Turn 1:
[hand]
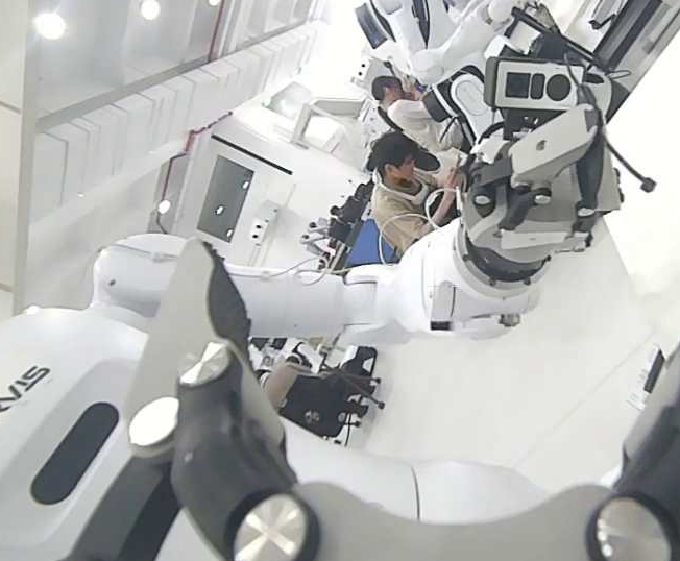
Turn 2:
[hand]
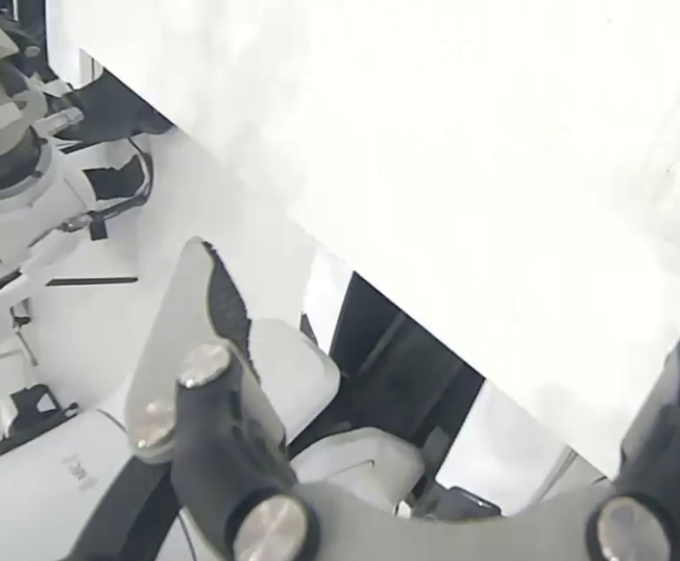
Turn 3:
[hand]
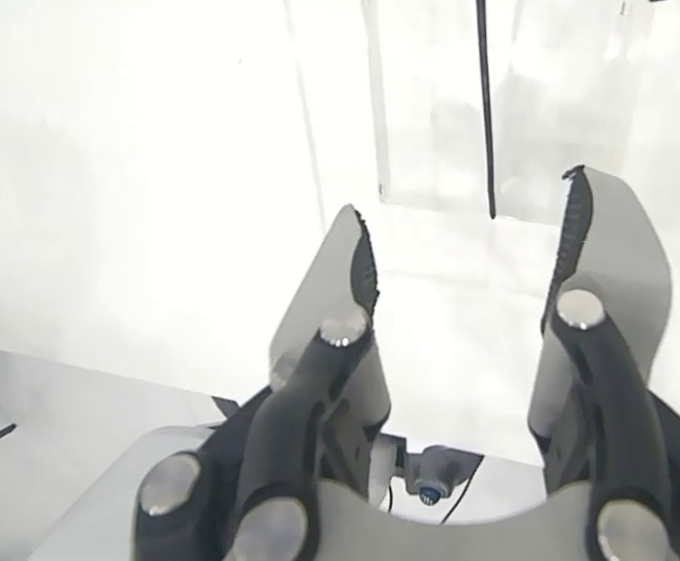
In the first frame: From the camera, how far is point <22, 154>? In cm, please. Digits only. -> 376
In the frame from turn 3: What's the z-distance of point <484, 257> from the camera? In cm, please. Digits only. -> 19
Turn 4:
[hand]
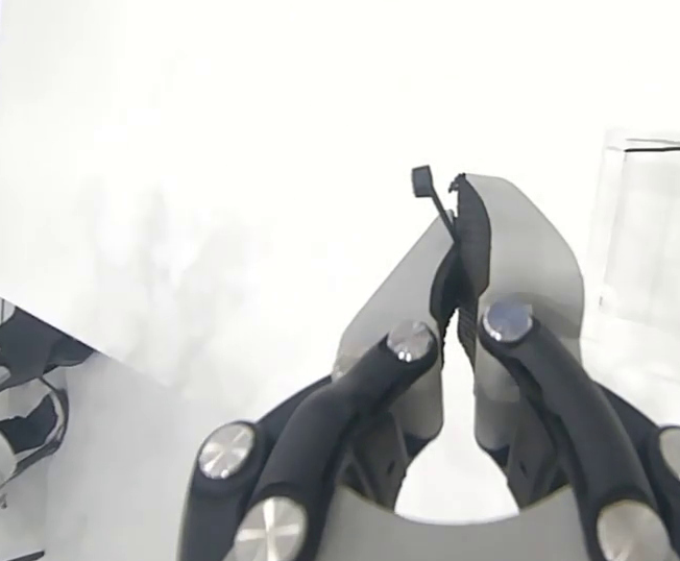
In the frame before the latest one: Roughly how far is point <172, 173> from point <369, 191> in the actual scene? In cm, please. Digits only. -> 10
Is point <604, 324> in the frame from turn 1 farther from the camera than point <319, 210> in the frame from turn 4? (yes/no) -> yes
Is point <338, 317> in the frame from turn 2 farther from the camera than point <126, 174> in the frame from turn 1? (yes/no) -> no
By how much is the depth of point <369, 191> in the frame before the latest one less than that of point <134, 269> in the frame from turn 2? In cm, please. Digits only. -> 241
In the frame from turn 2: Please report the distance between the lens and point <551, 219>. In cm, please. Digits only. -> 23
